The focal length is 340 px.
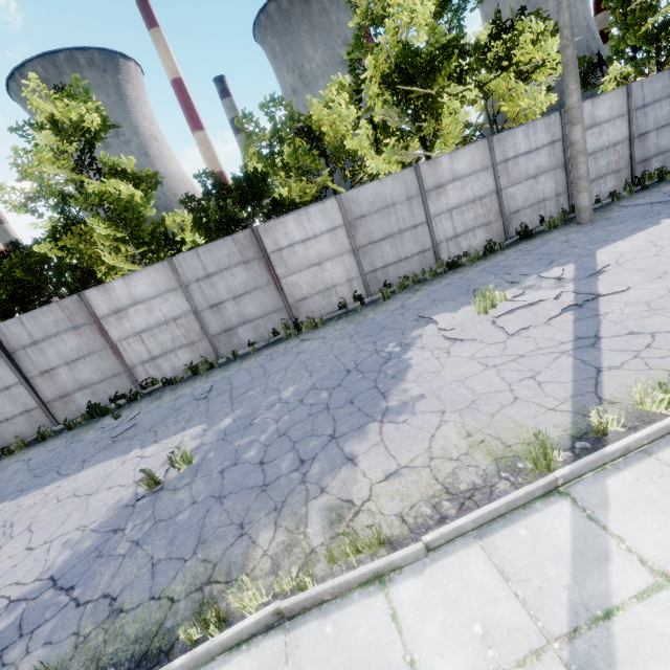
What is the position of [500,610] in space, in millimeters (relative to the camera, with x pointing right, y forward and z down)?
(1337, 2699, 2223)

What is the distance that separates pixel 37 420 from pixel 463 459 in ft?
44.5

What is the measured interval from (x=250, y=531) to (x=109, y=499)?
362 cm

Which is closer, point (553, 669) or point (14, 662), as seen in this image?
point (553, 669)

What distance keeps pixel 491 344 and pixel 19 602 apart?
8.37m

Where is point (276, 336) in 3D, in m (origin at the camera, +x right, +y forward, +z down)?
(-2.01, 11.56, 0.05)

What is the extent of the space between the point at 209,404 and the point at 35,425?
7.42 meters

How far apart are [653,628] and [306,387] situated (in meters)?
6.02

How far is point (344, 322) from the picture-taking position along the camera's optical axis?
1080 centimetres

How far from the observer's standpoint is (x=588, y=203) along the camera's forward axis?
11.1 metres

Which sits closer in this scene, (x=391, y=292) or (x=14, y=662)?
(x=14, y=662)

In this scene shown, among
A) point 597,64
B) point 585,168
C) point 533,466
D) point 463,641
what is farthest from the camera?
point 597,64

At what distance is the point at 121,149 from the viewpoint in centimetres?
6475

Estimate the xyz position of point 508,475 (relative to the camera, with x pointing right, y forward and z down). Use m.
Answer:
(1.95, 3.78, 1.59)

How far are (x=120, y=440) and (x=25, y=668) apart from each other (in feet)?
17.5

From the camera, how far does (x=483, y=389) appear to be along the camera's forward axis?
5305mm

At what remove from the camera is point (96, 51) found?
6081 centimetres

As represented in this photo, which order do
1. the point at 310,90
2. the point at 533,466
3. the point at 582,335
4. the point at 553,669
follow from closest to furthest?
the point at 553,669, the point at 533,466, the point at 582,335, the point at 310,90

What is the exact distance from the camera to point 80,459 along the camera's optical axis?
8.34 metres

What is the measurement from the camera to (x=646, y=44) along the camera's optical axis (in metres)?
14.9

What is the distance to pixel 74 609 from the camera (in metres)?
4.19

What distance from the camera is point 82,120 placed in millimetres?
10812

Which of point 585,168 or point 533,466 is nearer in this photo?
point 533,466
